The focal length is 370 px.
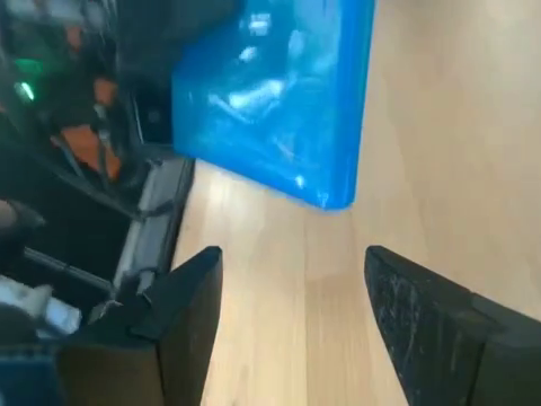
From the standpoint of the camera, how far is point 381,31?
0.388 metres

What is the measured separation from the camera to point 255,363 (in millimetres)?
271

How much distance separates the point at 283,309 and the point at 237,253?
0.089 metres

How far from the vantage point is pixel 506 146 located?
0.231 m

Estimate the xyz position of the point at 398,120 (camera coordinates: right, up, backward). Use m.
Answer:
(0.107, 0.069, -0.305)

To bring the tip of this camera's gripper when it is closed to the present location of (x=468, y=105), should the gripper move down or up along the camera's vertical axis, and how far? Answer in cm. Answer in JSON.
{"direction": "up", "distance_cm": 8.9}

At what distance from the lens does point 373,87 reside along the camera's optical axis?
0.347 metres

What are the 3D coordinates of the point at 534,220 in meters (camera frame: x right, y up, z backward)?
(0.144, -0.010, -0.199)

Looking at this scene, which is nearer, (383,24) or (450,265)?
(450,265)

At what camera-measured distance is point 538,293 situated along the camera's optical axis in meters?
0.181

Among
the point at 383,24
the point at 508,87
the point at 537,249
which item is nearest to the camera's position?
the point at 537,249

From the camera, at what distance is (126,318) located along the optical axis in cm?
6.5

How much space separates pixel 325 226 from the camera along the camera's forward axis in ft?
0.972

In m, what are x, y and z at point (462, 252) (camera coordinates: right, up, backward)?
(0.113, -0.029, -0.215)

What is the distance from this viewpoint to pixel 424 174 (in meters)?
0.261

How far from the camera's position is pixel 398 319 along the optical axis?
9.3 centimetres

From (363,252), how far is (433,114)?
4.84 inches

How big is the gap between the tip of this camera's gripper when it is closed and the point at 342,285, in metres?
0.158

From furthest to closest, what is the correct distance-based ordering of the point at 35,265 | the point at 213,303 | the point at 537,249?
the point at 35,265 > the point at 537,249 > the point at 213,303

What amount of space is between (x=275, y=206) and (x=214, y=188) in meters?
0.120

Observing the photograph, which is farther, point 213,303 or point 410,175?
point 410,175

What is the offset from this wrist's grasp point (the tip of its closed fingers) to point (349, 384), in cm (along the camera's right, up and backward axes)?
(3.8, -9.0, -10.8)

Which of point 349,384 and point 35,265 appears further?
point 35,265

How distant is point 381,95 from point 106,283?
199.5 centimetres

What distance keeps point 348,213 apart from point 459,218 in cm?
8.2

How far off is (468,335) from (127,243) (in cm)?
226.9

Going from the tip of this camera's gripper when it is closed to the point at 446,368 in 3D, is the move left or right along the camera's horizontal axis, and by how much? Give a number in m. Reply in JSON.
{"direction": "right", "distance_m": 0.026}
